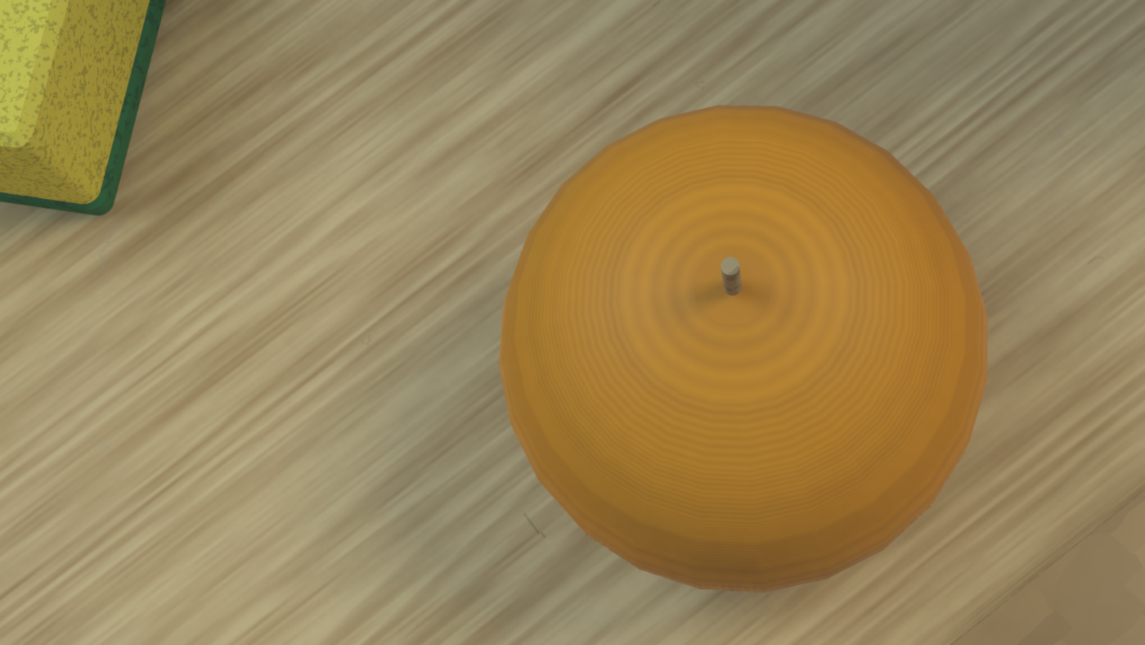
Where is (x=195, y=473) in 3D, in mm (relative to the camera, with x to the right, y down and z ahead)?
(-69, 27, 320)

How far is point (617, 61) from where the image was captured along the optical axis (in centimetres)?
33.0

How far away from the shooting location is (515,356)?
0.264 meters

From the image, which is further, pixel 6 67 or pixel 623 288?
pixel 6 67

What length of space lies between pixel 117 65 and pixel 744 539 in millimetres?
155

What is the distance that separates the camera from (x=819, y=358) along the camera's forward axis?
24.2cm

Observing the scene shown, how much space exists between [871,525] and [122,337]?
0.150 m

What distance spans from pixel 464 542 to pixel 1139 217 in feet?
0.434

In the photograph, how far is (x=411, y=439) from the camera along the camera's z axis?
0.317 m

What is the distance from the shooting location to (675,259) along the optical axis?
9.71 inches

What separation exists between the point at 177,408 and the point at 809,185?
0.439 ft

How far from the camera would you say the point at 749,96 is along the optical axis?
0.325 m

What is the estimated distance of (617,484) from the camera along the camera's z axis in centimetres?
25.2

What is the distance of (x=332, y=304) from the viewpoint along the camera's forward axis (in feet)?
1.066

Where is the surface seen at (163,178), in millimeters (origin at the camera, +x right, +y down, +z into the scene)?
(-78, -28, 336)

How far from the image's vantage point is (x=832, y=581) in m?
0.301

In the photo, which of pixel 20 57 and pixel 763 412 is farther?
pixel 20 57

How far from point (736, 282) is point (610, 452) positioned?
0.032m

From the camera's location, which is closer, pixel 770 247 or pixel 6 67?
pixel 770 247

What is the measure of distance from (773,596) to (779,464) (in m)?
0.064

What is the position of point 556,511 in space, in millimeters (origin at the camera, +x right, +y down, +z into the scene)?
(-3, 33, 310)
